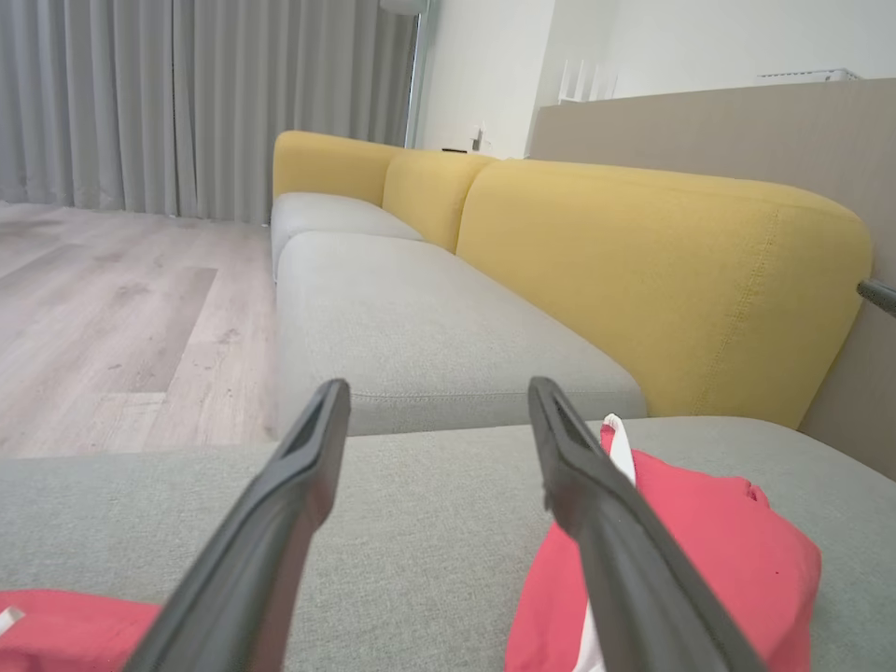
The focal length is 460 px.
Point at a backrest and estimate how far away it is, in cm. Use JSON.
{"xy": [699, 269], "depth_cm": 72.7}
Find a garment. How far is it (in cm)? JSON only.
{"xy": [757, 558], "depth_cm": 28.5}
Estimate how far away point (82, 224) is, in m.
2.537
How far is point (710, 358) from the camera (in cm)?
71.7
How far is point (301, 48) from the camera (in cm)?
297.3
